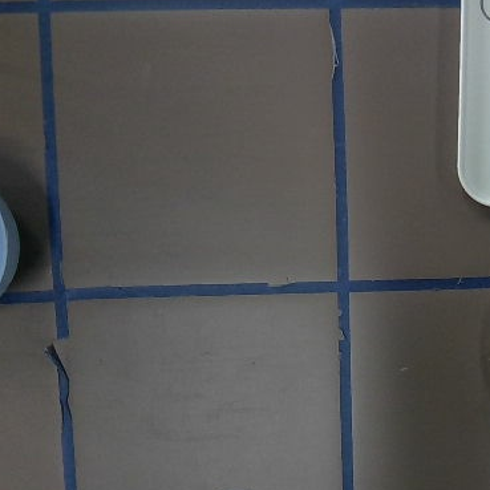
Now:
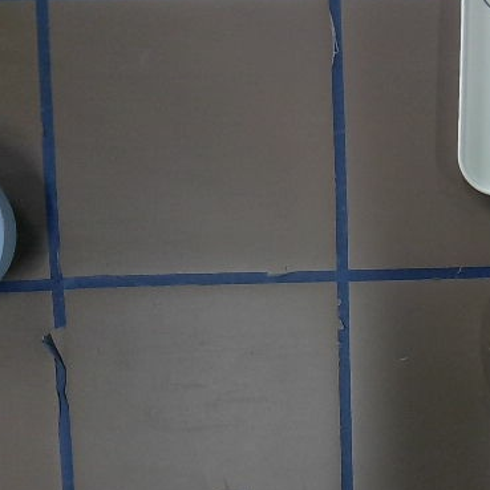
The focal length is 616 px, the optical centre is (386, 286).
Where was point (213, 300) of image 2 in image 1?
[214, 311]
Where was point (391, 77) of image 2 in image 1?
[391, 89]
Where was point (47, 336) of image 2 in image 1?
[49, 347]
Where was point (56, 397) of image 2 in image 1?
[59, 408]
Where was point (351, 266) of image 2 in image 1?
[351, 276]
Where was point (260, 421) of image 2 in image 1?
[262, 431]
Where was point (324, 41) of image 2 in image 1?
[325, 54]
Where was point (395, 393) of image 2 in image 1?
[395, 403]
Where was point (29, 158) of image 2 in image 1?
[32, 171]
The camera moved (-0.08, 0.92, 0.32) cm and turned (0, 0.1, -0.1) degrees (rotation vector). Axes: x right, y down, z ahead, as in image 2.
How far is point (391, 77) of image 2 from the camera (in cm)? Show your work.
In image 1: (391, 89)
Lens distortion: small
Without the rotation = (391, 89) rotated by (0, -0.1, 0.1) degrees = (390, 89)
Disparity in y = 89 - 77 = 12 px
Pixels from centre = 89 - 286 = -197 px
Depth = (focal length * move down - pixels from centre * move ahead) / disparity = (616 * 0.92 - (-197) * 0.32) / 12 = (566.72 - (-63.04)) / 12 = 629.76 / 12 = 52.5 cm
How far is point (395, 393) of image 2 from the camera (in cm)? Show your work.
In image 1: (395, 403)
Lens distortion: small
Without the rotation = (395, 403) rotated by (0, -0.1, 0.1) degrees = (394, 403)
Disparity in y = 403 - 393 = 10 px
Pixels from centre = 403 - 286 = 117 px
Depth = (focal length * move down - pixels from centre * move ahead) / disparity = (616 * 0.92 - 117 * 0.32) / 10 = (566.72 - 37.44) / 10 = 529.28 / 10 = 52.9 cm
